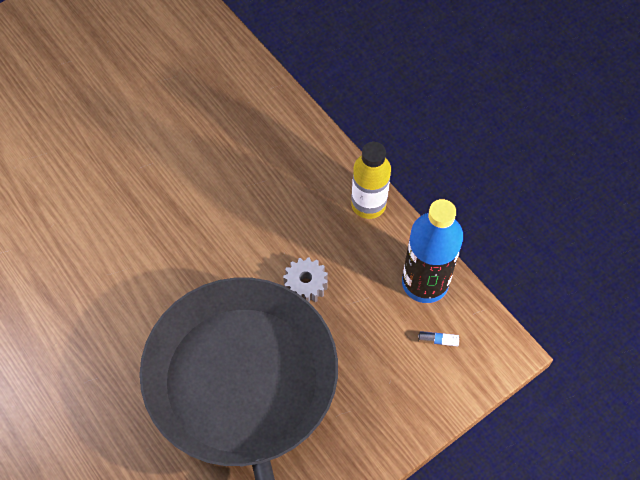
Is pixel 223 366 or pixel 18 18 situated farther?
pixel 18 18

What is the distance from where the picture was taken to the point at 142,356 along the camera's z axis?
1.15m

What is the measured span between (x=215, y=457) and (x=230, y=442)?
0.04 m

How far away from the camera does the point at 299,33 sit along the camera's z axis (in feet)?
8.54

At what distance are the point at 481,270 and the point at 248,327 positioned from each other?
3.838 ft

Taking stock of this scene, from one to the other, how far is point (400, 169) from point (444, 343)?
4.101 ft

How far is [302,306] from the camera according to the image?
1.19 m

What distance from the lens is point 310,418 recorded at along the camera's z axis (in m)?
1.14

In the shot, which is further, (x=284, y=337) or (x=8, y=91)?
(x=8, y=91)

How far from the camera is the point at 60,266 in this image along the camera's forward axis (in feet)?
4.11

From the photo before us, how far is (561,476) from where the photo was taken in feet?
6.73

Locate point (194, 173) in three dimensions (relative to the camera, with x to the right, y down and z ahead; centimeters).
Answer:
(-17.5, -9.3, 132.0)

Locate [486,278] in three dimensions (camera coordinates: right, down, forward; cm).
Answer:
(39.9, 9.2, 226.7)

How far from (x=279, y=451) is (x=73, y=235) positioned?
41.8 cm

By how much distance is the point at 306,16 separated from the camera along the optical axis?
2.63 metres

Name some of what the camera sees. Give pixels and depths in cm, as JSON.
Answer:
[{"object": "gear", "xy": [308, 273], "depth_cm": 123.1}, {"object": "pan", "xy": [239, 373], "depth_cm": 118.2}]

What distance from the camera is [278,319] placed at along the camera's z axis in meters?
1.22

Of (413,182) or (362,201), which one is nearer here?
(362,201)
